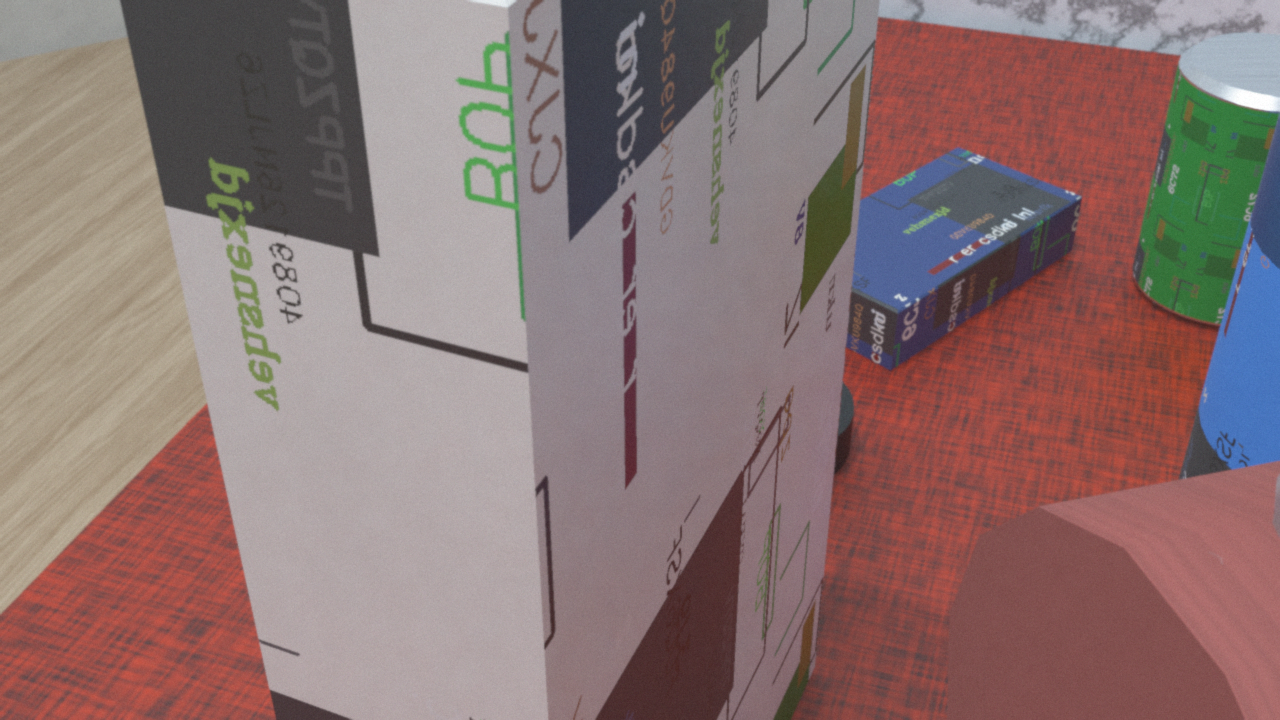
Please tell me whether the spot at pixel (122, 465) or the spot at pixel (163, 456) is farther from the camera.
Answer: the spot at pixel (122, 465)
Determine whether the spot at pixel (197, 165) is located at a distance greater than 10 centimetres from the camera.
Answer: yep
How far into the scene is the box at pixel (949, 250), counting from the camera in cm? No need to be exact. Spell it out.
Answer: sixty-four centimetres
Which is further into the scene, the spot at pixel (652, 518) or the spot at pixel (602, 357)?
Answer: the spot at pixel (652, 518)
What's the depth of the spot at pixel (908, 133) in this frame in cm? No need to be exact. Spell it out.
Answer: seventy-nine centimetres
